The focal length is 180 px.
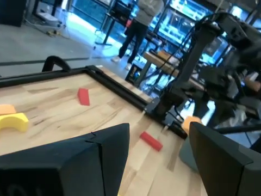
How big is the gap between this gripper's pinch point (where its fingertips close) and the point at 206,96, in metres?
0.332

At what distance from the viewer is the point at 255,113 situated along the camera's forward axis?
1.056ft

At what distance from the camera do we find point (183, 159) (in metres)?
0.556

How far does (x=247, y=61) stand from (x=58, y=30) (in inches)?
176.60

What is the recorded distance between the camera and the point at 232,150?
2.58 inches

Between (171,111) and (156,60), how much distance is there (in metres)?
1.368

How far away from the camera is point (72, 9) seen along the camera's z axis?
5.132m

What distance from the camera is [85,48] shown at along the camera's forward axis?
398.9 cm

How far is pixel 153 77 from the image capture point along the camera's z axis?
3.299 m

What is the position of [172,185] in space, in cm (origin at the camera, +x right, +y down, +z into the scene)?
(11.1, 23.0, 45.3)

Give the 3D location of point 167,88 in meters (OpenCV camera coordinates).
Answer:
(0.143, -0.038, 0.665)

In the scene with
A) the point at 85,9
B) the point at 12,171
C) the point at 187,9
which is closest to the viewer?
the point at 12,171

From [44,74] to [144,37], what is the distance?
4.041 m

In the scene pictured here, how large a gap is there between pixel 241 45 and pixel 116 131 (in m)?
0.410

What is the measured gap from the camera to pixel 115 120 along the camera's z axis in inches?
23.21

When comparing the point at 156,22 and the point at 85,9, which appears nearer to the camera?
the point at 156,22

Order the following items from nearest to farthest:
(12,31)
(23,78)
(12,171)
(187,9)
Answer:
1. (12,171)
2. (23,78)
3. (12,31)
4. (187,9)

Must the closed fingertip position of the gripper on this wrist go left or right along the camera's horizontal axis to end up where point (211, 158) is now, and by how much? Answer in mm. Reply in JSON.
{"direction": "right", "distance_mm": 18}

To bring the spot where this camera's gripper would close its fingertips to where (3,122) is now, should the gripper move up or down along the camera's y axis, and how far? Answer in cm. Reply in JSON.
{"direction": "down", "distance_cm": 2.9}

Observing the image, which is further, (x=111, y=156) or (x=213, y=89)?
(x=213, y=89)

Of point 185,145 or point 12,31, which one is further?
point 12,31

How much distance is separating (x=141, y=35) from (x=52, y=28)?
6.573ft

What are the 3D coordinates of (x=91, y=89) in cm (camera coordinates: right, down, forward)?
(-14.8, -3.2, 69.4)

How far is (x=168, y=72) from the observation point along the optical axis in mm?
2044

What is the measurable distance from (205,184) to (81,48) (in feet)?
13.496

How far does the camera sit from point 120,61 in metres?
4.514

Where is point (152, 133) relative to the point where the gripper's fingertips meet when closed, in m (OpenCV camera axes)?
(0.062, 0.105, 0.518)
